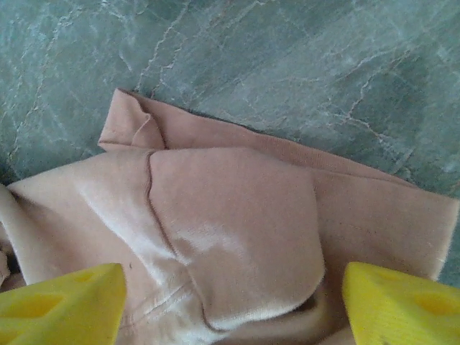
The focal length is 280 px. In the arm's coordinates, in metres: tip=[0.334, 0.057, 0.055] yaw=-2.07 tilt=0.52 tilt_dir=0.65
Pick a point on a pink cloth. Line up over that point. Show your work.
Pink cloth: pixel (233, 226)
Where the gripper would land: (234, 275)
Offset right in the picture ~ 0.000 m
Offset up in the picture ~ 0.018 m
Picture right, in the arm's axes = (cos(yaw), sin(yaw)) = (cos(-2.07), sin(-2.07)) = (-0.479, -0.878)
Picture up, in the arm's axes = (-sin(yaw), cos(yaw)) = (0.878, -0.479)
Move = offset right * picture right + offset up * picture up = 0.000 * (-0.479, -0.878) + 0.018 * (0.878, -0.479) = (0.016, -0.009) m
Target = tip + move = (0.334, 0.057) + (0.016, -0.009) = (0.350, 0.048) m
Distance to move = sqrt(0.016**2 + (-0.009)**2) = 0.018 m
Lined up already (within 0.02 m)? 0.018 < 0.02, so yes
